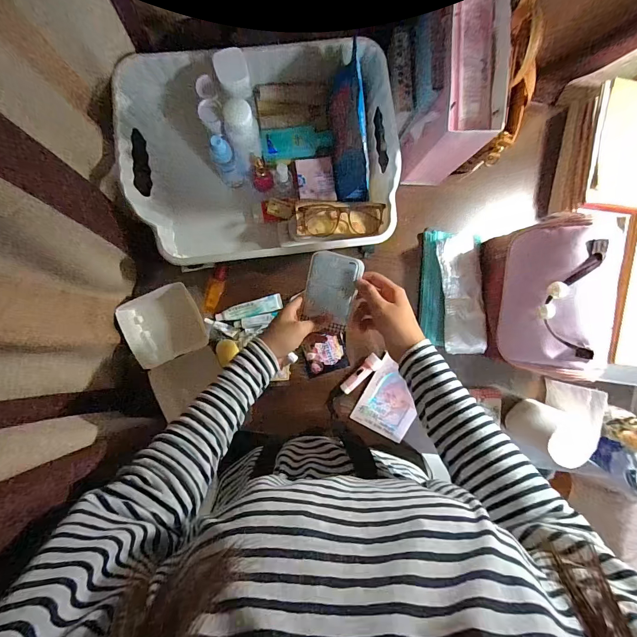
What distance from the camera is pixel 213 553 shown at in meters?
0.200

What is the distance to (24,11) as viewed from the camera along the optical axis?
33.3 centimetres

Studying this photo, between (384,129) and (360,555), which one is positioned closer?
(360,555)

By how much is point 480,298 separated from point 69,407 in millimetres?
746

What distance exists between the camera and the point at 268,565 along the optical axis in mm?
192

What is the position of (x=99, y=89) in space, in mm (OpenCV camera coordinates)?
(-294, -307, 452)

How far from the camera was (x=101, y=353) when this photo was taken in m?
0.557

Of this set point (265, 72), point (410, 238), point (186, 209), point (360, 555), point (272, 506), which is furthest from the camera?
point (410, 238)

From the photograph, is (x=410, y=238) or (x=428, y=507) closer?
(x=428, y=507)

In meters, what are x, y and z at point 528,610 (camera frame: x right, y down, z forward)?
(0.115, 0.160, 0.184)

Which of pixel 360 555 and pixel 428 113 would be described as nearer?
pixel 360 555

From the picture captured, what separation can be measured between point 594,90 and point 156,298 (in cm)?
84.2

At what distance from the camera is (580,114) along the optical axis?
23.61 inches

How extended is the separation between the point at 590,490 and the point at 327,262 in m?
1.261

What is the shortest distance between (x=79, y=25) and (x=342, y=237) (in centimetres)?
40.6

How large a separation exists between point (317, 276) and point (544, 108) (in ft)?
1.944

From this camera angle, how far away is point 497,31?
1.460 feet

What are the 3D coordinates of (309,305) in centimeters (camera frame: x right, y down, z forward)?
(-1.2, -1.9, 46.8)

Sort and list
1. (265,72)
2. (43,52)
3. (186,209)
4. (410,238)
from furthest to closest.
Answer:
1. (410,238)
2. (186,209)
3. (265,72)
4. (43,52)

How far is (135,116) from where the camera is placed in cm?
49.1

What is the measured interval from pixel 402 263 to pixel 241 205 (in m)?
0.312

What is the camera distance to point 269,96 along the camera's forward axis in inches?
20.88

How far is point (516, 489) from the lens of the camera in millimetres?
325
